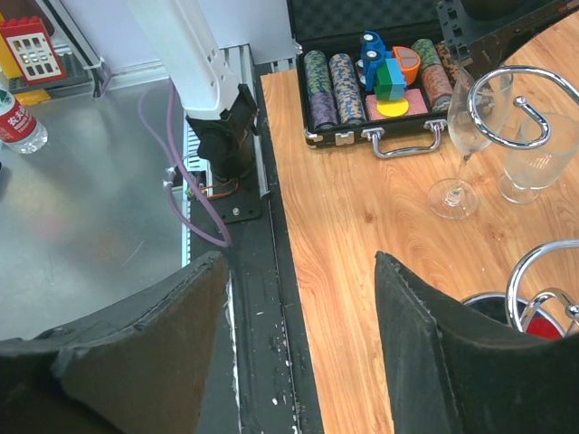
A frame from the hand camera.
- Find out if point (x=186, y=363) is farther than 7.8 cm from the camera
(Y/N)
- Y
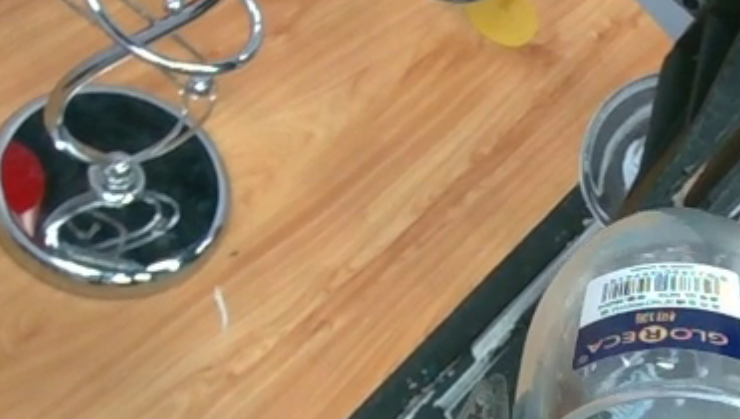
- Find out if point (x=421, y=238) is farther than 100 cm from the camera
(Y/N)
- N
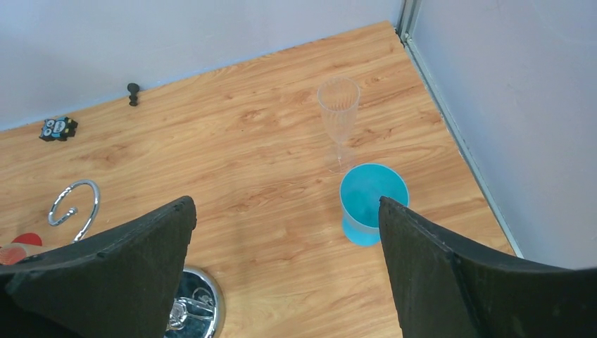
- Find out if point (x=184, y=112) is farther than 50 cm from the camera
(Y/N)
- Y
